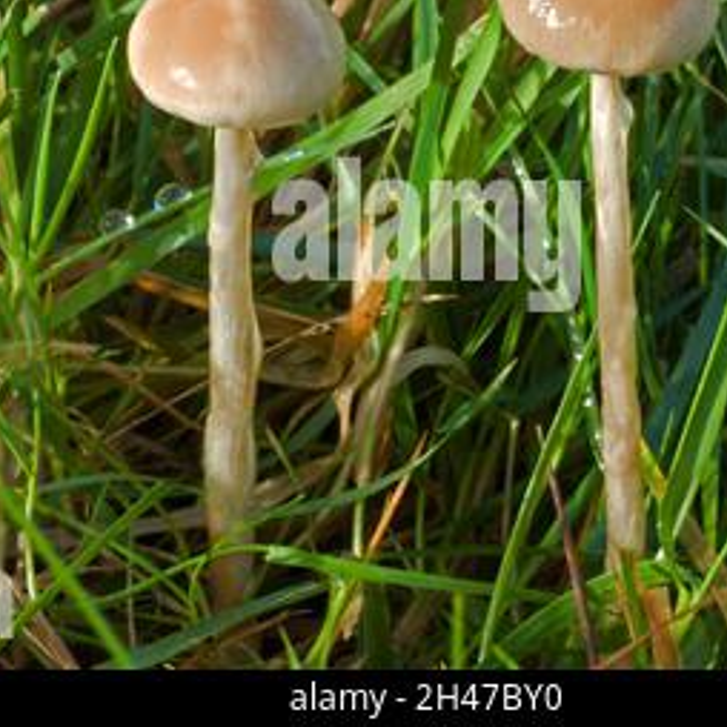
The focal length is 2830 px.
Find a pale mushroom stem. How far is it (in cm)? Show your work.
Position in the image: (613, 316)
Edges: (608, 75), (625, 562)
Size in the image = √((625 - 608)² + (562 - 75)²) = 487 px
True size ≈ 5.6 cm
Depth = focal length · true size / size in the image = 2830 · 5.6 / 487 = 32.5 cm
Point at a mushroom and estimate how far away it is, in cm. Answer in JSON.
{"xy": [608, 32], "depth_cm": 30.1}
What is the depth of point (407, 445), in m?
0.352
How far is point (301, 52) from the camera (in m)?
0.305
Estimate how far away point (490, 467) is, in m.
0.350
